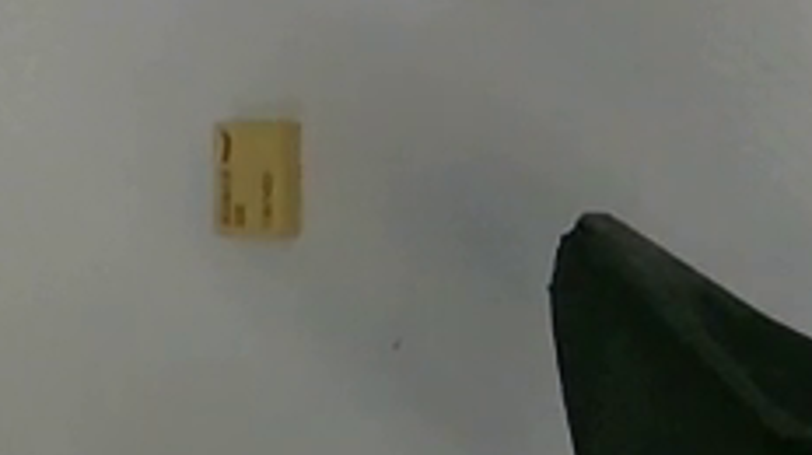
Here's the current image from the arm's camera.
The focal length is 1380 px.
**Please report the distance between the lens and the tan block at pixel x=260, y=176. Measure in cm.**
38.1

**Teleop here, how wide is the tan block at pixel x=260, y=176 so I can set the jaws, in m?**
0.024

